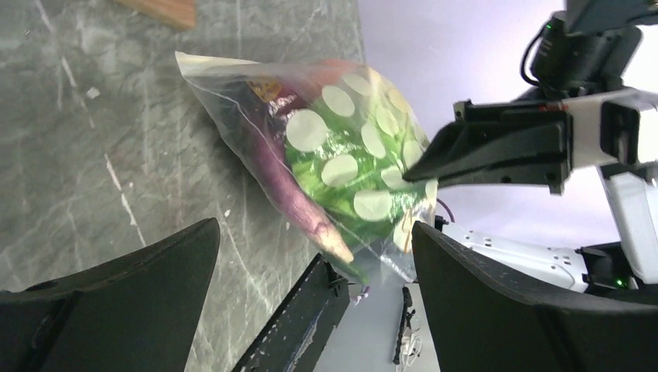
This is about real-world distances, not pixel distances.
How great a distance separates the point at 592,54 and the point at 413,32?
1.437ft

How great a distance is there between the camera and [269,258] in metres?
0.366

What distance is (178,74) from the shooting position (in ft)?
0.853

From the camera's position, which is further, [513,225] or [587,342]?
[513,225]

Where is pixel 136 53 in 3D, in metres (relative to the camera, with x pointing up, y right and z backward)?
(0.093, -0.132, -0.230)

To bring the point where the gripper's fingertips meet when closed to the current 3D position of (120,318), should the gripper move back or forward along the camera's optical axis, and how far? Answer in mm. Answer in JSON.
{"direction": "back", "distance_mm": 70}

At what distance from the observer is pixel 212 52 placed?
29.7 cm

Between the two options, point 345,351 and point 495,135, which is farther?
point 345,351

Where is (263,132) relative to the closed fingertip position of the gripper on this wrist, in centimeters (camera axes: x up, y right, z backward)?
(5.7, -4.0, -9.0)

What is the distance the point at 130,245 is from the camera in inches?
8.74

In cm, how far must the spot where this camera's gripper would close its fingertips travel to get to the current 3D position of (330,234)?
11.9

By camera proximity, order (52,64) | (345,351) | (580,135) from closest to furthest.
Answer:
(52,64), (580,135), (345,351)

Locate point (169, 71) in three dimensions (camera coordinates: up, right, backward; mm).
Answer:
(89, -121, -254)

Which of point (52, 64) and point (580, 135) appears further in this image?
point (580, 135)

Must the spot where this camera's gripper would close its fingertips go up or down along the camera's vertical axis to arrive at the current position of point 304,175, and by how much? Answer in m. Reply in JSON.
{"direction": "up", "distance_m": 0.027}

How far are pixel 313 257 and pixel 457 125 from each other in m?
0.256

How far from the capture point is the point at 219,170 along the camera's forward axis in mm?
300

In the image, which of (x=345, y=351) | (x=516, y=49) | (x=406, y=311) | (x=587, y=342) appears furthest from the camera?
(x=406, y=311)

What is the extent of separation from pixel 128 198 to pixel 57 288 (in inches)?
6.57

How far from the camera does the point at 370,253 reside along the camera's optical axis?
263 mm

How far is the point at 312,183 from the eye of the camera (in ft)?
0.825

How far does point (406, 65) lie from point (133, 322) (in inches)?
28.04

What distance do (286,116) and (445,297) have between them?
169mm

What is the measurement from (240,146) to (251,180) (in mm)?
93

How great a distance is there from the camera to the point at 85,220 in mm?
197

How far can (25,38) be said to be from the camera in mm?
174

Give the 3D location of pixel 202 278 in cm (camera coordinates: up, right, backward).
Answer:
(-3.5, -4.9, -13.0)
